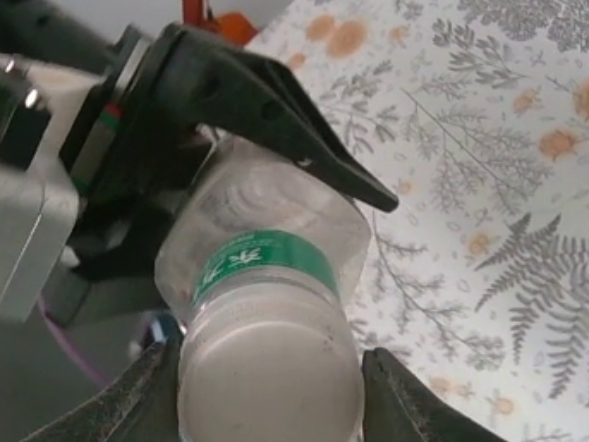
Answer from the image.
What distance separates the spot at pixel x=534, y=47 from the camera? Answer in cm. No need to be exact.
49 cm
The spot at pixel x=69, y=310 is how far from the camera? Answer in cm. No need to be exact.
22 cm
Let me know the depth of the spot at pixel x=11, y=78. Answer in cm. No need to be exact.
16 cm
What depth would a depth sensor at the camera report for the spot at pixel x=97, y=11? Answer in cm. No need to be exact.
69 cm
